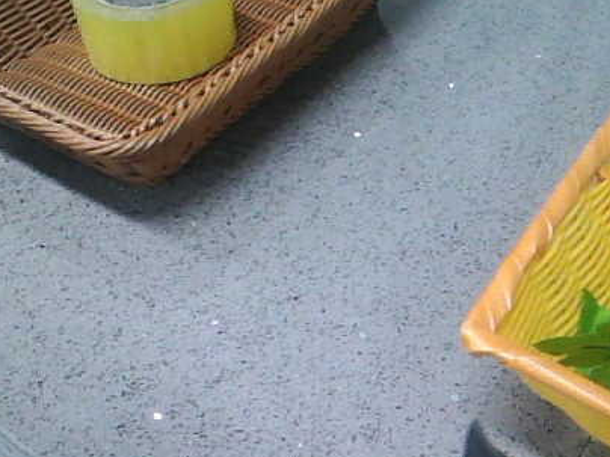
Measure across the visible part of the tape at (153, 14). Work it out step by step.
Physical size ~ 10.7 cm
Opposite edges: (77, 22), (234, 22)
Apparent size = 234 - 77 = 157 px
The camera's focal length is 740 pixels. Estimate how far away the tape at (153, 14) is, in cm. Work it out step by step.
Distance = focal length * physical size / apparent size = 740 * 10.7 / 157 = 50.4 cm
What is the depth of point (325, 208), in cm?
45.6
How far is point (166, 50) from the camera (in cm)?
50.5
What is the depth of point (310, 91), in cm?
53.2
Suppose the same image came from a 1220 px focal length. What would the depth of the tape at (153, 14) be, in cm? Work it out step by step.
Distance = focal length * physical size / apparent size = 1220 * 10.7 / 157 = 83.1 cm
